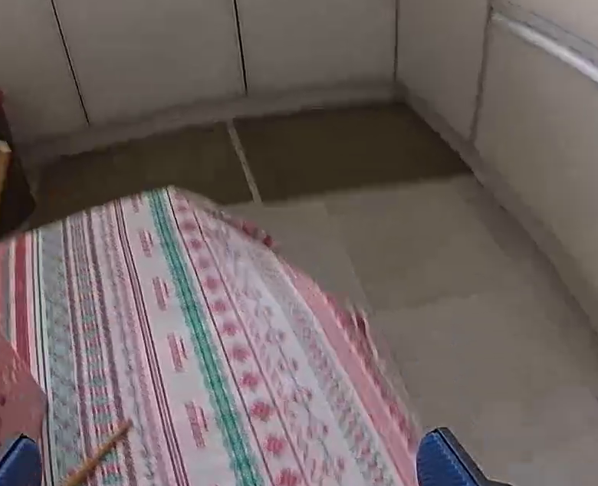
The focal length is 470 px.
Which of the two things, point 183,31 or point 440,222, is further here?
point 183,31

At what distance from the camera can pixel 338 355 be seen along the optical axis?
360 mm

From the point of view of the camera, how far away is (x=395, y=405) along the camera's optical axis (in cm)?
33.8

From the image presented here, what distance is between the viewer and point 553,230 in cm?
73.3

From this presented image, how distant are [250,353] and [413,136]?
922mm

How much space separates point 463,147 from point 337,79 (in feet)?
1.231

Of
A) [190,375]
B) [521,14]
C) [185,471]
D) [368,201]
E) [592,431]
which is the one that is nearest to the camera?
[185,471]

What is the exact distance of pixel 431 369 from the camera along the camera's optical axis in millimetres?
650

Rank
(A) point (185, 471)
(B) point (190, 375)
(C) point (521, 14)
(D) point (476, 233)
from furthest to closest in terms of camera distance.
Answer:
(D) point (476, 233) → (C) point (521, 14) → (B) point (190, 375) → (A) point (185, 471)

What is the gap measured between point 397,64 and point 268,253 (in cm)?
92.5

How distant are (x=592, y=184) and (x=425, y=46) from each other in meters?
0.561

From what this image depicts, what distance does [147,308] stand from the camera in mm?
401

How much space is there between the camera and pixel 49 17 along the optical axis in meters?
0.874

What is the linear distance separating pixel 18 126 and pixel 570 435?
1.313 m

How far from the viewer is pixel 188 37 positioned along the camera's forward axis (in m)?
1.019

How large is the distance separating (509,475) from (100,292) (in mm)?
541

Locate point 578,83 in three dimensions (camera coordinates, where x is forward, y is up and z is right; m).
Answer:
(0.589, 0.249, 0.422)

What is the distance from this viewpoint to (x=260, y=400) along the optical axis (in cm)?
33.0

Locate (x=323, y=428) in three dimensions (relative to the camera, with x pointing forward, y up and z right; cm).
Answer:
(31.2, -12.8, 2.0)

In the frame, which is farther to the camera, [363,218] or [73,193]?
[73,193]

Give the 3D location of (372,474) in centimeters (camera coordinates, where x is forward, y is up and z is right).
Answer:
(28.5, -15.1, 5.3)

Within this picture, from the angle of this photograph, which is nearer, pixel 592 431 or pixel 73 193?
pixel 592 431

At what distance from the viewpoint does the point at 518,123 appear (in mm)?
767
